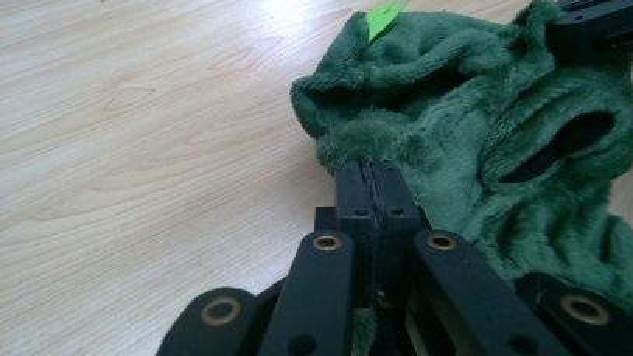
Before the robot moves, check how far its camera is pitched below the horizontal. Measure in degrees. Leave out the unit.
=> 61
